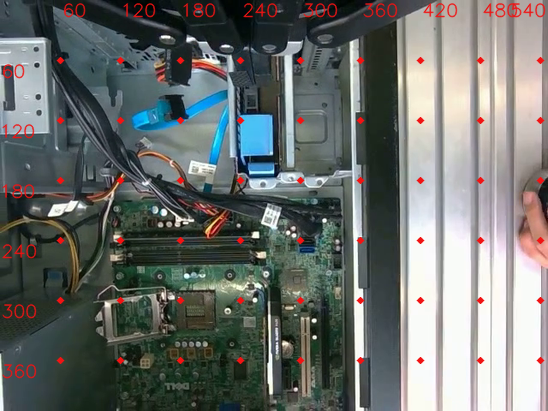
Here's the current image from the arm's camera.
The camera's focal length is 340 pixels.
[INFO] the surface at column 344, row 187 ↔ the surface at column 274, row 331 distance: 155 mm
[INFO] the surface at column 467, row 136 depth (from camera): 376 mm
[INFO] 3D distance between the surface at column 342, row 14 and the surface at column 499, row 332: 420 mm
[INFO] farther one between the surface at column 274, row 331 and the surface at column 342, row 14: the surface at column 274, row 331
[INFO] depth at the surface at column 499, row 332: 381 mm
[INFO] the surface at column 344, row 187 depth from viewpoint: 348 mm
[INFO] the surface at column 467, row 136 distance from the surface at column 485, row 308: 195 mm
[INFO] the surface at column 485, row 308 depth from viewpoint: 380 mm
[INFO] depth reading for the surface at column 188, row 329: 363 mm
